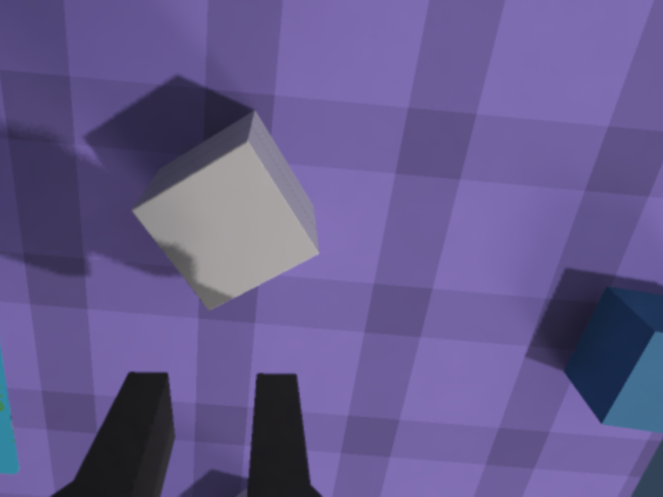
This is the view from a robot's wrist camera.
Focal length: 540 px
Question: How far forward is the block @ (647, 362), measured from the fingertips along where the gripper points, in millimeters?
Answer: About 32 millimeters along the axis.

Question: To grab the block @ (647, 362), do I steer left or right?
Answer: Right!

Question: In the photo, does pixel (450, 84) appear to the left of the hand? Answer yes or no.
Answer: no

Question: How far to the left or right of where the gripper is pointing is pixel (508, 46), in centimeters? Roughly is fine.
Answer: 8 centimeters to the right, more or less.

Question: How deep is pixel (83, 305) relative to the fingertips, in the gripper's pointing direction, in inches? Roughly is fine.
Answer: Approximately 2 inches.

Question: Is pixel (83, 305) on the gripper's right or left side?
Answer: Left, judging by the image.

